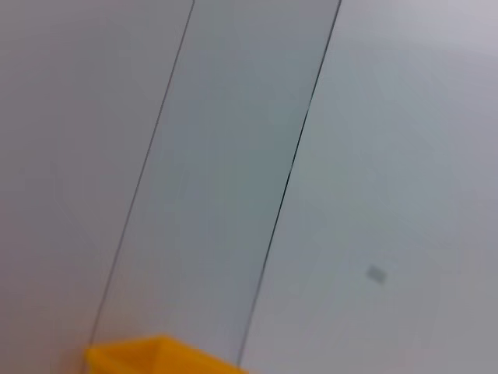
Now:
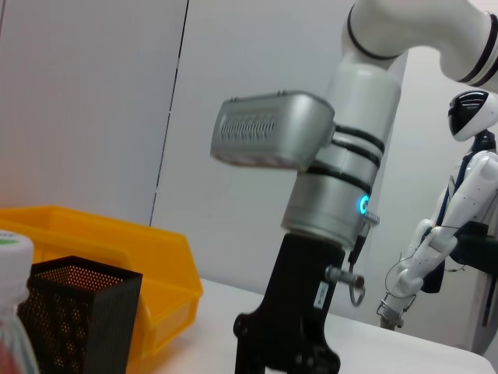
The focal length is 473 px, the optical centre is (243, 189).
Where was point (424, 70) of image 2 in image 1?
out of view
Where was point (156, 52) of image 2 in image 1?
[269, 174]
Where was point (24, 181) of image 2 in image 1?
[139, 308]
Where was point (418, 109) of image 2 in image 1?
out of view
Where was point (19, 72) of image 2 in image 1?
[152, 205]
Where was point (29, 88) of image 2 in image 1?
[159, 219]
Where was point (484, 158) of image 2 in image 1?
out of view
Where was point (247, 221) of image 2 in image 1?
[349, 359]
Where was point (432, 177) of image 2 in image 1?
out of view
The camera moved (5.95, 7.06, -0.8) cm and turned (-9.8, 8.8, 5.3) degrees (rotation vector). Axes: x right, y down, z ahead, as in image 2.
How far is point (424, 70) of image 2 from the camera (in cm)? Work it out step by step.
Match in image 1: out of view, so can't triangulate
Depth by eye ≈ 242.2 cm
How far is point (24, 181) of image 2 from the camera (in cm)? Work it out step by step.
Match in image 1: (139, 308)
Lens distortion: small
With the camera's turn undone = (139, 308) rotated by (9.8, -8.8, -5.3) degrees = (72, 241)
Disparity in y = 241 - 181 = 60 px
Pixels from centre = 241 - 189 = 52 px
Depth = (focal length · move down - pixels from centre · move ahead) / disparity = (473 · 7.06 - 52 · (-0.8)) / 60 = (3339.38 - (-41.6)) / 60 = 3380.98 / 60 = 56.3 cm
